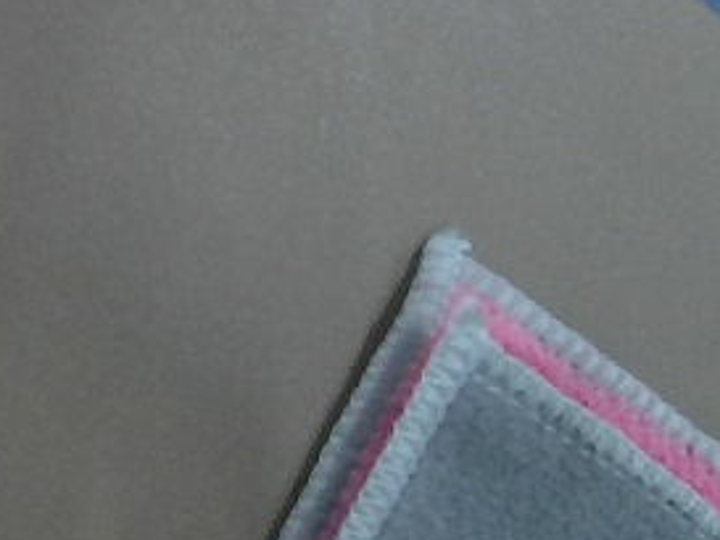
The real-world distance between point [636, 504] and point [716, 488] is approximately 21 mm.
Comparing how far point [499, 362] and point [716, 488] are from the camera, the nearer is point [499, 362].
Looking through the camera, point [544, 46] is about 214 mm away.
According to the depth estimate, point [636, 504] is 213 mm from the camera.
